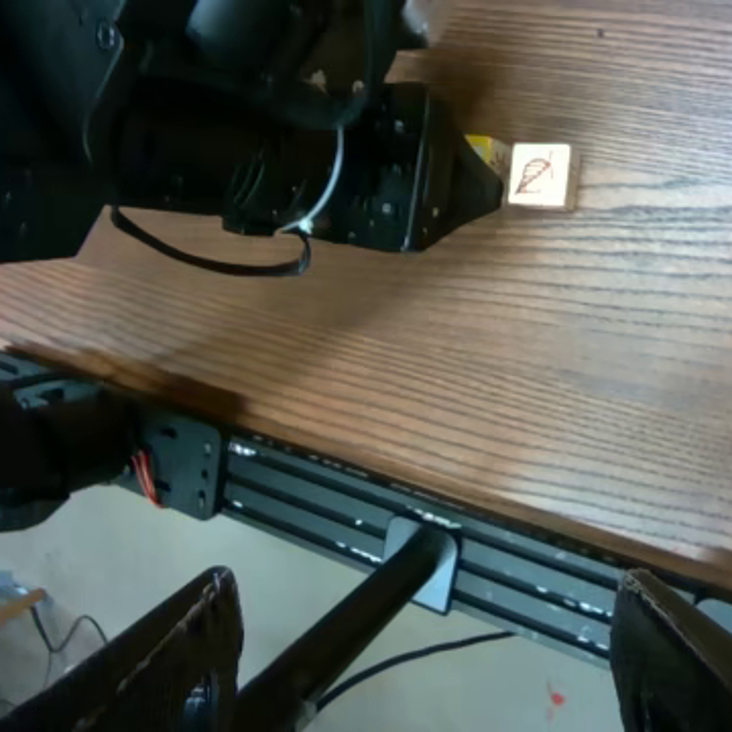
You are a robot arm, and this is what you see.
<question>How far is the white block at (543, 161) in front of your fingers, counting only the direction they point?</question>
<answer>10.8 inches.</answer>
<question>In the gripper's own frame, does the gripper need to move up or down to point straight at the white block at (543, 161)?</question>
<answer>Up.</answer>
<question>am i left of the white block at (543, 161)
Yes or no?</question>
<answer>Yes.</answer>
